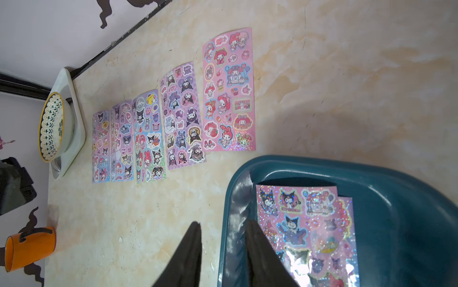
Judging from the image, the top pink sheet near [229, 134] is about 17.2 cm long.
